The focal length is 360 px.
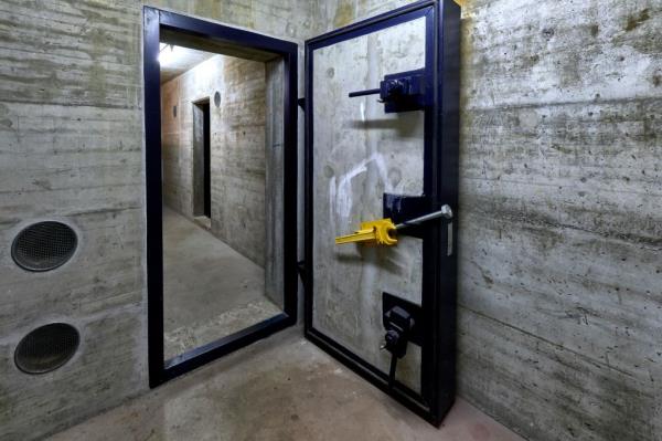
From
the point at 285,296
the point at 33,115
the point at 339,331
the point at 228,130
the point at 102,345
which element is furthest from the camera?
the point at 228,130

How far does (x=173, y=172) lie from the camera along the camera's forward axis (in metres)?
6.81

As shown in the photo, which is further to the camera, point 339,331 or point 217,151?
point 217,151

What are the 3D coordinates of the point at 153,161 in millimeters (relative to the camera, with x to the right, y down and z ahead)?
(-867, -286, 1772)

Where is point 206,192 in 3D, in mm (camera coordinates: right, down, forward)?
(-2073, -461, 6047)

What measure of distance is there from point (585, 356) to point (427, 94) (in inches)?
47.1

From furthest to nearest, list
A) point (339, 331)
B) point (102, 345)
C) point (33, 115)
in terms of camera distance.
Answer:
1. point (339, 331)
2. point (102, 345)
3. point (33, 115)

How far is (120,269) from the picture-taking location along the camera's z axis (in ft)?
5.67

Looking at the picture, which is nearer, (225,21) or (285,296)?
(225,21)

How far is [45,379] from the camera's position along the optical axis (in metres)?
1.57

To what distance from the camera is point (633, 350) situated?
126cm

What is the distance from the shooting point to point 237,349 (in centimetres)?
222

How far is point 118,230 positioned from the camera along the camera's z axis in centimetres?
170

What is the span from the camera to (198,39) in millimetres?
1948

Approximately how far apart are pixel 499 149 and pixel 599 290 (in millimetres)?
658

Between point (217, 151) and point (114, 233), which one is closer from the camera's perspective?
point (114, 233)

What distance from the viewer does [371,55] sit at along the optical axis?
1755 mm

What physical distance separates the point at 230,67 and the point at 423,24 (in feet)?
11.2

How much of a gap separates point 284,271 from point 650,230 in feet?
6.31

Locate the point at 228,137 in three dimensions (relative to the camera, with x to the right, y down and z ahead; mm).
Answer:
(-1261, -1022, 4473)

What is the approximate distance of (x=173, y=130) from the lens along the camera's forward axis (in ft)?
21.7

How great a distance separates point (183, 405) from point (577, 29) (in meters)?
2.32

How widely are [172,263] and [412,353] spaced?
9.85ft
